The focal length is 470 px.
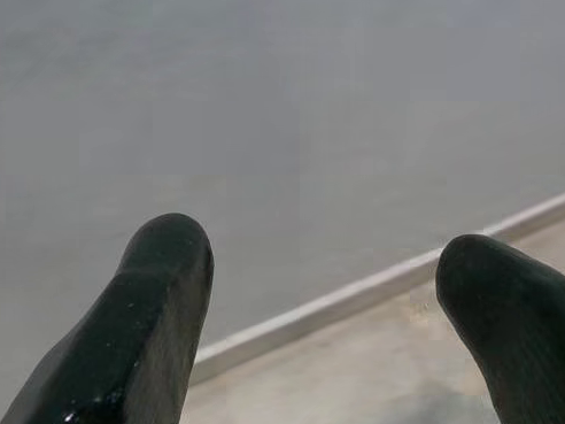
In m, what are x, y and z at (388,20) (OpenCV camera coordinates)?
(0.098, -0.178, 0.433)

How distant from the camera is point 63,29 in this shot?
32.6 cm

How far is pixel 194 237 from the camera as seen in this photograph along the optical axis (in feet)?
0.303

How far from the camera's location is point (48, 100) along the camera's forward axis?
0.357 metres

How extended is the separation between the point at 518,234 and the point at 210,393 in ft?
2.208

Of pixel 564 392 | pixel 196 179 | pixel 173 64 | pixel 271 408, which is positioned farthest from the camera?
pixel 271 408

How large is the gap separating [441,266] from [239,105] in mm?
352

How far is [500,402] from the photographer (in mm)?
80

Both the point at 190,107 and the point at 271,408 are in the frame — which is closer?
the point at 190,107

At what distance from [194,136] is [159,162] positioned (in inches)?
1.64

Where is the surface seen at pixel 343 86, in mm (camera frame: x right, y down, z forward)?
(61, -125, 467)

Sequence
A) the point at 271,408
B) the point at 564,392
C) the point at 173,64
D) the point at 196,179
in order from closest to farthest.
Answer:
the point at 564,392 → the point at 173,64 → the point at 196,179 → the point at 271,408

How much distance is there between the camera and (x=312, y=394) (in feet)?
2.600

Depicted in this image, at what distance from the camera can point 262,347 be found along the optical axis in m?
0.817

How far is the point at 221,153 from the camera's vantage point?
0.462 m

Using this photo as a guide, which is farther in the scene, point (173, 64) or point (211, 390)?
point (211, 390)

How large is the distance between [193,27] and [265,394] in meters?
0.630

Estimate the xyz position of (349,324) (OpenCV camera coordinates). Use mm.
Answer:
(125, 210, 860)

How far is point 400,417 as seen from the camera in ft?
2.517

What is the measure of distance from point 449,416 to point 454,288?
78.0 cm

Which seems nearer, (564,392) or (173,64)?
(564,392)

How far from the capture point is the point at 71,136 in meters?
0.385

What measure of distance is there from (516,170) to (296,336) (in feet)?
1.555
